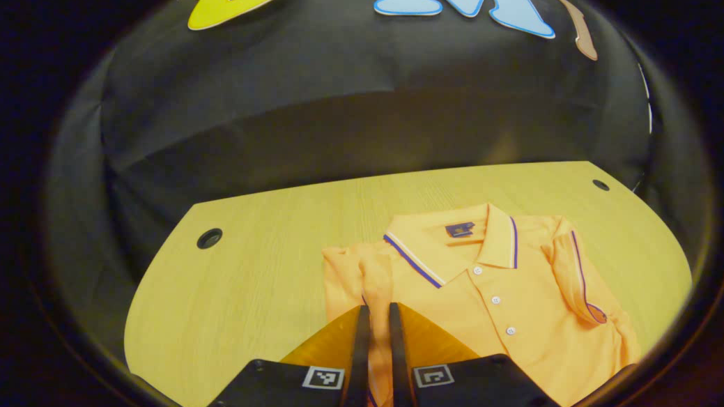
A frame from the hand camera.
Input: Now determine: the wooden table @ x=244, y=288 or the orange polo shirt @ x=488, y=288, which is farther from the camera? Format: JSON
Output: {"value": "wooden table"}
Input: How far does the camera sit from the spot at x=375, y=136? In millimeters, please. Format: JSON
Output: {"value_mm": 409}
Input: Work out how far the spot at x=290, y=333 is from the camera's viewpoint. In millimeters, please. Format: JSON
Output: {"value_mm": 176}
